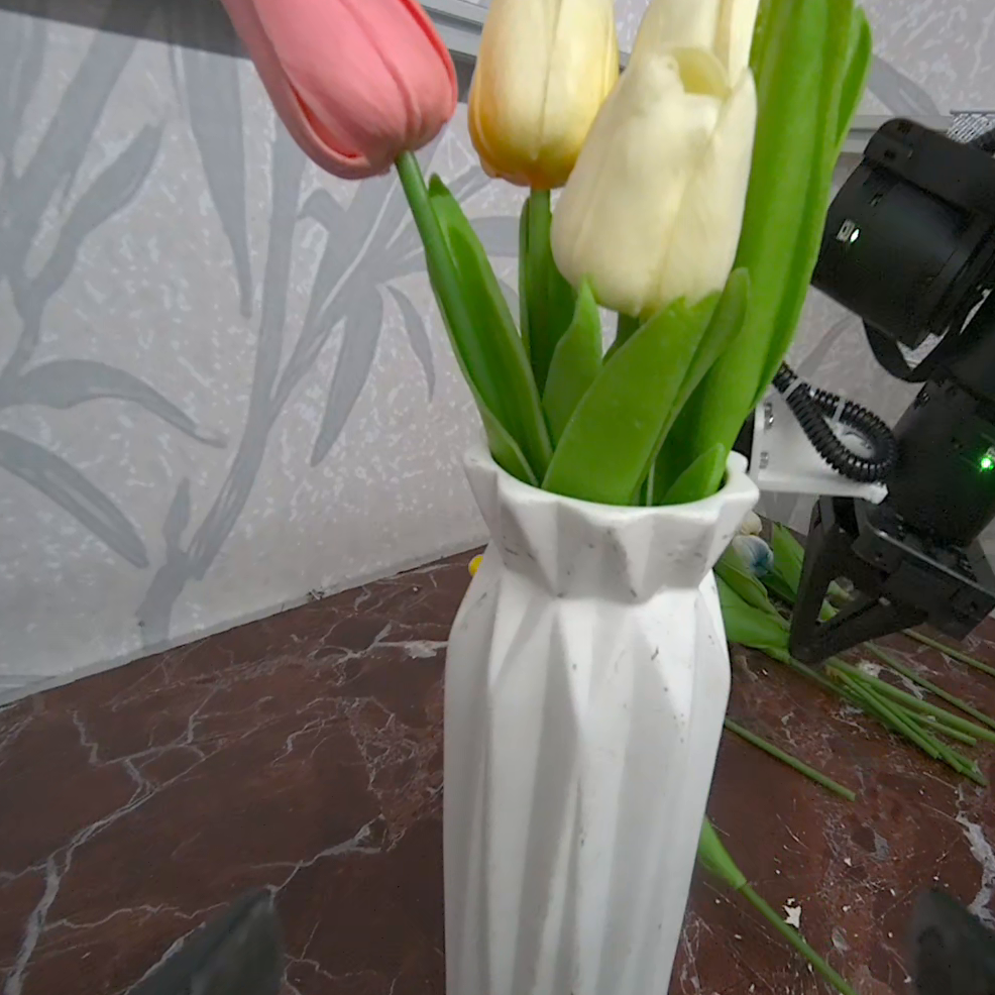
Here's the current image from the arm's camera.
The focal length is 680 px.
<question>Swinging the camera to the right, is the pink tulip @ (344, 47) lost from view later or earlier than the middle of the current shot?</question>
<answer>Earlier</answer>
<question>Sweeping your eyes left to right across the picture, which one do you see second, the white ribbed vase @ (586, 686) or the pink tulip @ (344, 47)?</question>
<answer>The white ribbed vase</answer>
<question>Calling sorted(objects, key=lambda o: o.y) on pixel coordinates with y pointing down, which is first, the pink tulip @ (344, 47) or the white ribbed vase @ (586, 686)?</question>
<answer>The pink tulip</answer>
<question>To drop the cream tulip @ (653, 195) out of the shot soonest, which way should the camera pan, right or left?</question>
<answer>Left</answer>
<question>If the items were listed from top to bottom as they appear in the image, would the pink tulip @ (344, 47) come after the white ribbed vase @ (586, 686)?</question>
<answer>No</answer>
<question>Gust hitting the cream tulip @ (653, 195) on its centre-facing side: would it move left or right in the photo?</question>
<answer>Right</answer>
